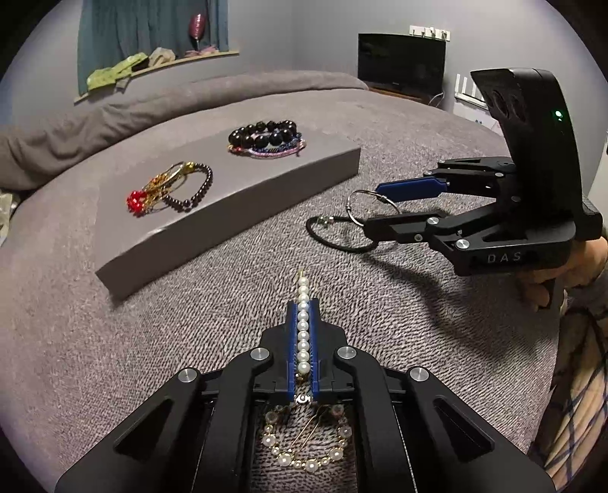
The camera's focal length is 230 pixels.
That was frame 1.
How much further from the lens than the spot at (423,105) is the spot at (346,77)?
about 21.1 cm
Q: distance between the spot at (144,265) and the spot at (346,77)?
about 123.3 cm
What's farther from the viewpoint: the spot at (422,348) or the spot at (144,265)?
the spot at (144,265)
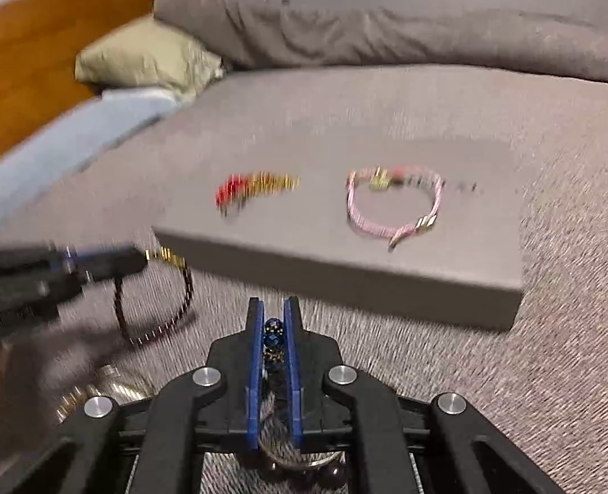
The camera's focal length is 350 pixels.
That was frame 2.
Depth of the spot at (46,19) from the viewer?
about 71.5 cm
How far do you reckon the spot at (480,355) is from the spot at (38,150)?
about 86.6 cm
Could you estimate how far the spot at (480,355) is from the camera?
about 17.5 cm
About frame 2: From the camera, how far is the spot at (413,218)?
about 22.4 cm
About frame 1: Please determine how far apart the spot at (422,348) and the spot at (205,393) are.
about 11.5 cm
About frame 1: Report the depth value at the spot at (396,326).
about 12.7 cm
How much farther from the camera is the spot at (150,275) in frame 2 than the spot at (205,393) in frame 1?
22.8 cm
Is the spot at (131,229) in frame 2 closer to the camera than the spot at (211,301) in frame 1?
no
